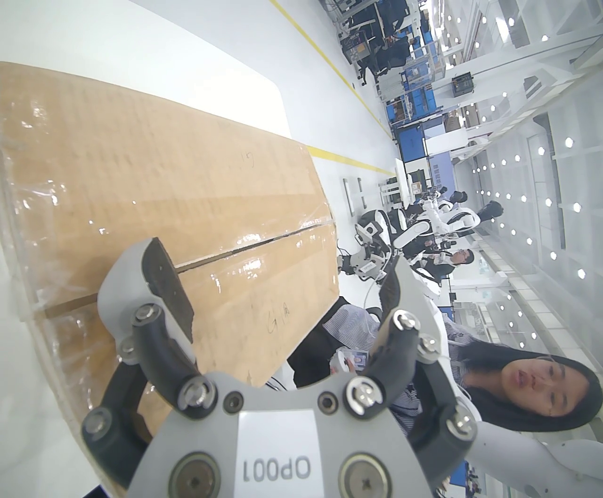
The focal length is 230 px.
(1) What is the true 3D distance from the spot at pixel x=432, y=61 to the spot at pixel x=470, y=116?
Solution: about 1.89 meters
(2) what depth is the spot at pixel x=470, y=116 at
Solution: about 6.11 meters
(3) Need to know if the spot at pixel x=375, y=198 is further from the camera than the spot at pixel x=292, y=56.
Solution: yes
